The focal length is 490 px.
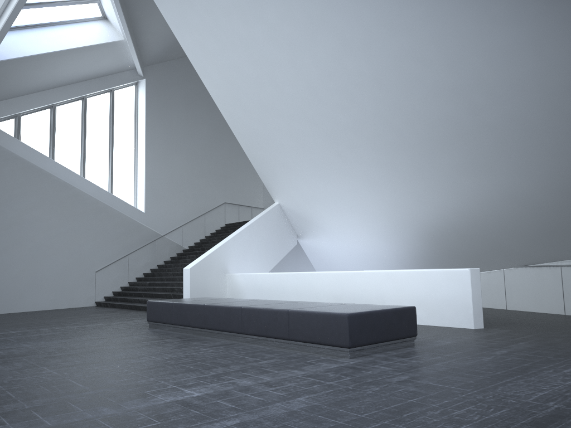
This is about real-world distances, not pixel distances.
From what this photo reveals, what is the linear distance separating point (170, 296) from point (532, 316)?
1021 cm

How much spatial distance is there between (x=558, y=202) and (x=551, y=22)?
4.04m

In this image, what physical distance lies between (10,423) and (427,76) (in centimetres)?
850

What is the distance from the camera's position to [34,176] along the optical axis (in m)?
16.9

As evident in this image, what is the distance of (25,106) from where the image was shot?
16.9m

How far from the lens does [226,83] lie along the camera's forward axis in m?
14.2

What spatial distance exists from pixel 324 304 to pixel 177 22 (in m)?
9.22

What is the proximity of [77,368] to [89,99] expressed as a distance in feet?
52.4

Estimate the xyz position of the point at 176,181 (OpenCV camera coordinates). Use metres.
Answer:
(-4.96, -1.46, 22.49)

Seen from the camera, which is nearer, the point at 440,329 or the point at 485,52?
the point at 485,52

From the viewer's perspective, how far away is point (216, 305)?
8.59m

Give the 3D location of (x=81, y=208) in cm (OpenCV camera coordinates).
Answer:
(-756, -22, 1833)

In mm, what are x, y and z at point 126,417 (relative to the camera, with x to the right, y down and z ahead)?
(-1267, 1623, 3949)

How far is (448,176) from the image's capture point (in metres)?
11.4

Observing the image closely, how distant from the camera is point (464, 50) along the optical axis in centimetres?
845

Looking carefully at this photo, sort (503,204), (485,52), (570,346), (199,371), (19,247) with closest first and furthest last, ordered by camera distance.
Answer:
(199,371)
(570,346)
(485,52)
(503,204)
(19,247)

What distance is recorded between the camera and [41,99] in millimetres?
17369

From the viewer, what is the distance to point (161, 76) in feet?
73.1

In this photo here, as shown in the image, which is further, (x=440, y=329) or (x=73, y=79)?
(x=73, y=79)

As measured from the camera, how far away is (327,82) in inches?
449

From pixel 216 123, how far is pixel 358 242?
1148 centimetres

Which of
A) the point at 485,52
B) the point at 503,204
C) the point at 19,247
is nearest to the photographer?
the point at 485,52

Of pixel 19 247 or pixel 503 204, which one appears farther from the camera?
pixel 19 247
